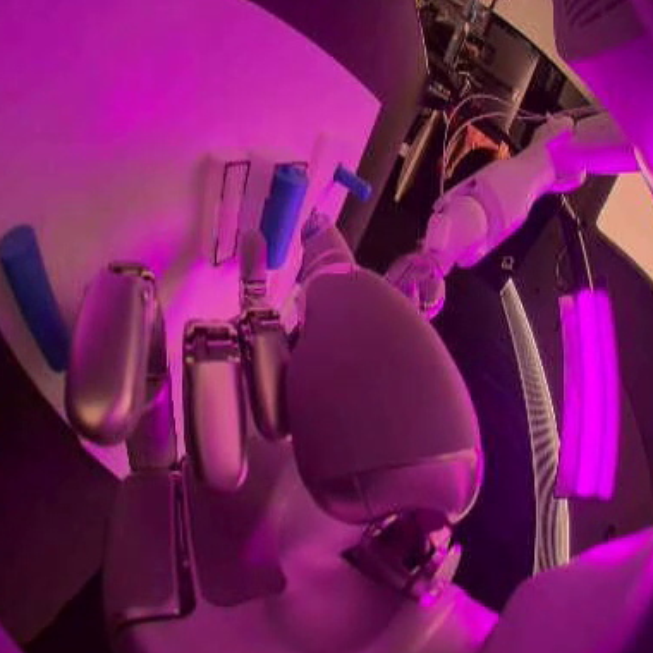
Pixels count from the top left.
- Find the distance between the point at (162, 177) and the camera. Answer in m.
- 0.076 metres.
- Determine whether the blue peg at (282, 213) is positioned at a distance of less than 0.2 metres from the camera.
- Yep.
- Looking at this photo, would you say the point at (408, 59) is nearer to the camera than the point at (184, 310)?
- Nope.
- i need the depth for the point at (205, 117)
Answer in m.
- 0.078 metres.
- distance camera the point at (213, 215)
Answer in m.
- 0.110 metres.
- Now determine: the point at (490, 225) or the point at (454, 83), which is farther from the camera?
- The point at (454, 83).
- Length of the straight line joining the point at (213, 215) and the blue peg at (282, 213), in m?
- 0.046 metres.
